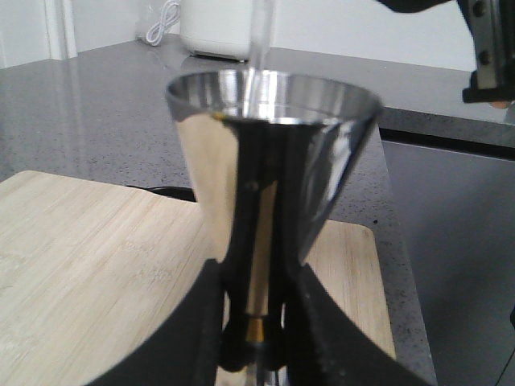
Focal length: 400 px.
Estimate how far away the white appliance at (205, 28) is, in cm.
94.9
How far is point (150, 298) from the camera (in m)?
0.208
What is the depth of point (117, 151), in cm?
41.9
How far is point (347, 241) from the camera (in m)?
0.272
